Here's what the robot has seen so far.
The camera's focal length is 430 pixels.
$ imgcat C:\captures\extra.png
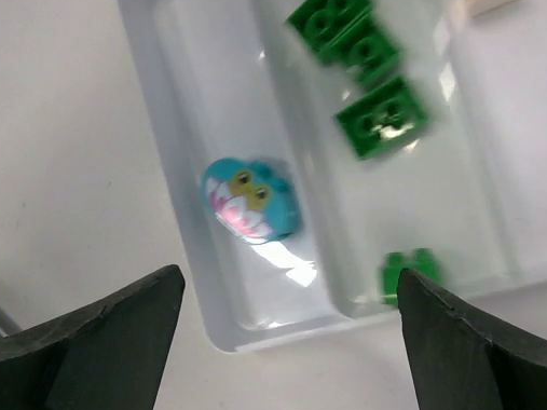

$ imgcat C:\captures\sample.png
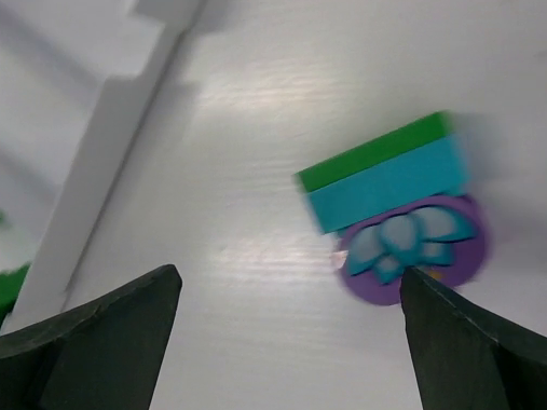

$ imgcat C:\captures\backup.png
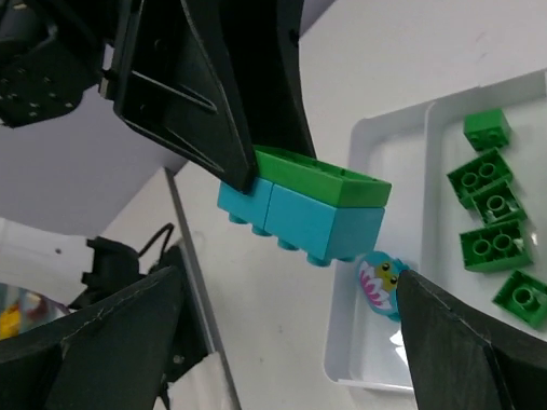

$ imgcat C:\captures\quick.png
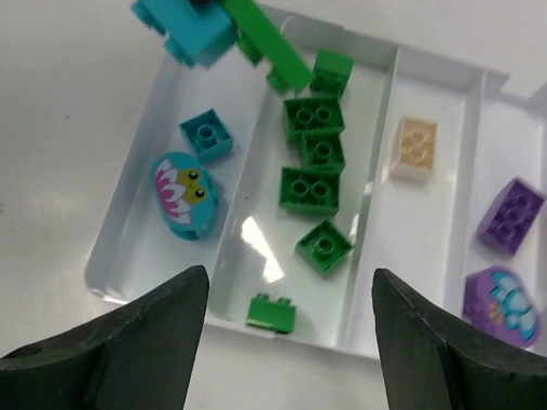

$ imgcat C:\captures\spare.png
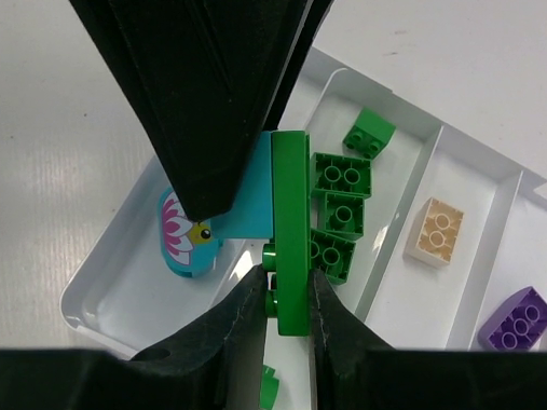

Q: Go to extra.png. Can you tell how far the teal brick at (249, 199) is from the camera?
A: 27 cm.
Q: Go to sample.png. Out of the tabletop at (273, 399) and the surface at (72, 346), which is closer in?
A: The surface at (72, 346).
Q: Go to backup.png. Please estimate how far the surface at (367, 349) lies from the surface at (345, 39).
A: 43 cm.
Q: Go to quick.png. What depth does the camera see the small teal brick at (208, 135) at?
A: 36 cm.
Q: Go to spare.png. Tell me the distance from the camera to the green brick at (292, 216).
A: 13 cm.
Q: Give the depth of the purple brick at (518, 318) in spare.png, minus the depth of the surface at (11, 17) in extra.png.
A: -5 cm.
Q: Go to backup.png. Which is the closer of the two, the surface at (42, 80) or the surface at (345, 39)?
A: The surface at (42, 80).
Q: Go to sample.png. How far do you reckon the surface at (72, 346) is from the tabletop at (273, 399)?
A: 19 cm.
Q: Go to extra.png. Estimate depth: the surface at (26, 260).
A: 37 cm.
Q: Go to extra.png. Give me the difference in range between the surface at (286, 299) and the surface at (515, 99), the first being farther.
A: 5 cm.
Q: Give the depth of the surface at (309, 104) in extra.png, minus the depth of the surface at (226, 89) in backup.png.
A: 11 cm.
